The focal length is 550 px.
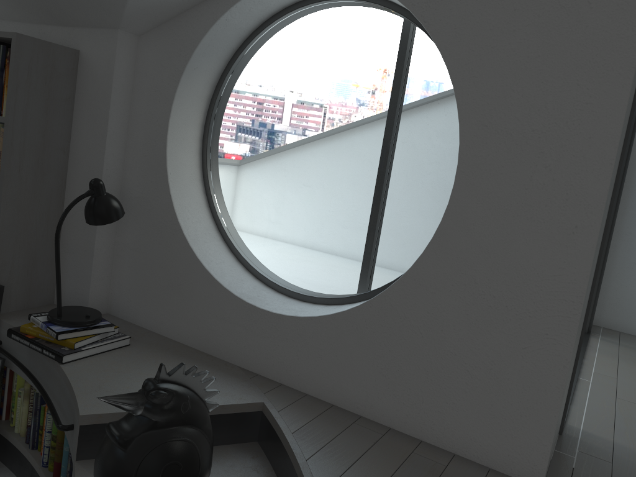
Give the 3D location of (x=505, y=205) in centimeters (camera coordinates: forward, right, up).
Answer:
(196, 67, 6)

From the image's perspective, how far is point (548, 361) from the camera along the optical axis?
190 cm

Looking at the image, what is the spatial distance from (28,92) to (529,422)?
2.62m

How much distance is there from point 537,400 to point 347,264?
67.0 ft

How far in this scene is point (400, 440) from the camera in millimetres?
2113

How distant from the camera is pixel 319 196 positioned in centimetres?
2285

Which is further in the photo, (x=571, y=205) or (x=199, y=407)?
(x=571, y=205)

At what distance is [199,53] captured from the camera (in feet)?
8.77

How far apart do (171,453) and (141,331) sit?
1440mm

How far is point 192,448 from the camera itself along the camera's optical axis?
1510 millimetres

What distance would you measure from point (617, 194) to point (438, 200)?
35291 millimetres

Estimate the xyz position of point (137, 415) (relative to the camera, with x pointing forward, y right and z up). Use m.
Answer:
(1.50, -0.49, -0.53)

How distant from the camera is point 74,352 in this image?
2.34 meters

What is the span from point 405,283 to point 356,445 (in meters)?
0.63

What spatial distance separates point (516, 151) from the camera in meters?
1.93

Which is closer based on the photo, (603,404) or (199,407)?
(199,407)

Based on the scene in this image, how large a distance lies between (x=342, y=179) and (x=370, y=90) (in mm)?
12375

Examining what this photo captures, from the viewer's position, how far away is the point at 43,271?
2.92 m

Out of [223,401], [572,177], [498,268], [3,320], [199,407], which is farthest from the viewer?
[3,320]

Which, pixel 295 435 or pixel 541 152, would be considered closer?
pixel 541 152

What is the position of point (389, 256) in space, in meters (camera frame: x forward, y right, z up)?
(39.25, 5.11, -2.44)

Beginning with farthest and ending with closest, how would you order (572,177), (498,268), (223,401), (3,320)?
(3,320) > (223,401) > (498,268) > (572,177)

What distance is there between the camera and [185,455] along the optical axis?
148 cm
